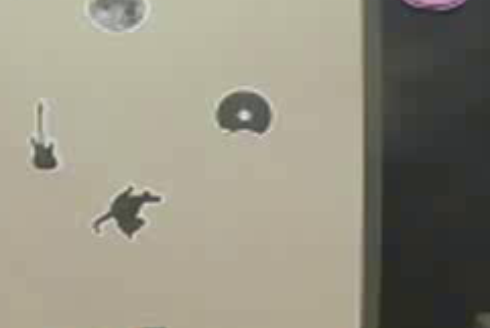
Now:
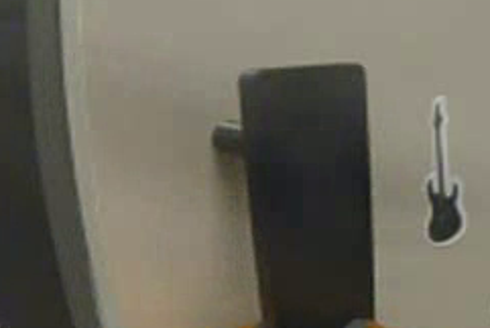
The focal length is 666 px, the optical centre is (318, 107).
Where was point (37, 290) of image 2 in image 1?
out of view
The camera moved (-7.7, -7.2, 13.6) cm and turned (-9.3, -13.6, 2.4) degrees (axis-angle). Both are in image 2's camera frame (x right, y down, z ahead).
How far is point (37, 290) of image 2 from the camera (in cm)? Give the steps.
In image 1: out of view, so can't triangulate
Estimated depth ~ 83.7 cm
